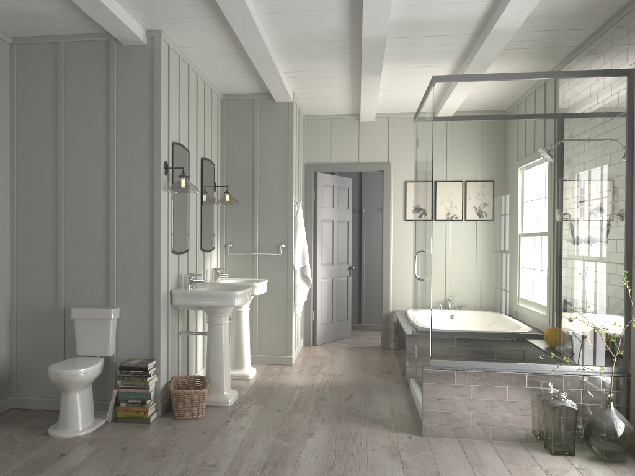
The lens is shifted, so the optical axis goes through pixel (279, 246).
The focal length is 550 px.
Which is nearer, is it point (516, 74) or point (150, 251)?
point (516, 74)

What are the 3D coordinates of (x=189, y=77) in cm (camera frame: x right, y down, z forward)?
(-75, -141, 457)

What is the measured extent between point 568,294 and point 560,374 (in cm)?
51

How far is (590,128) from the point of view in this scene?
3.45 meters

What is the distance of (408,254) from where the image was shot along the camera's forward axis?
6.43 meters

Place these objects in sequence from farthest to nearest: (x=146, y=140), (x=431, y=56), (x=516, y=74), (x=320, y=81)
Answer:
(x=320, y=81) → (x=431, y=56) → (x=146, y=140) → (x=516, y=74)

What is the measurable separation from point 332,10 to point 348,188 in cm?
374

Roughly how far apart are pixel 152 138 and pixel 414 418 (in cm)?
277

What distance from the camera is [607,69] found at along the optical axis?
12.3 ft

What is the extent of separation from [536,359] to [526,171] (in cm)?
120

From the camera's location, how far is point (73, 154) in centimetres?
404

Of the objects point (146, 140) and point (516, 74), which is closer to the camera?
point (516, 74)

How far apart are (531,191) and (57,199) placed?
10.8 ft

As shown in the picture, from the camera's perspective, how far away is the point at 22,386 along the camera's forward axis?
412 centimetres

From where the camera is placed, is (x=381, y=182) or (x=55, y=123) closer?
(x=55, y=123)

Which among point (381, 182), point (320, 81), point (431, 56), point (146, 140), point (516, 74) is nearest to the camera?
point (516, 74)

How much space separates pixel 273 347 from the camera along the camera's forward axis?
564cm

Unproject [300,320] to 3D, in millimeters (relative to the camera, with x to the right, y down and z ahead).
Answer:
(247, 863, 6371)

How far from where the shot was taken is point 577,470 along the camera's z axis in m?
3.07

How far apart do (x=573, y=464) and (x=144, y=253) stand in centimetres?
304

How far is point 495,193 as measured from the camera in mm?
3534

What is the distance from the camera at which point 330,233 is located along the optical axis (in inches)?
270

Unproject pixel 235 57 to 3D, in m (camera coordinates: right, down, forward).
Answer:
(-0.36, -1.55, 4.50)
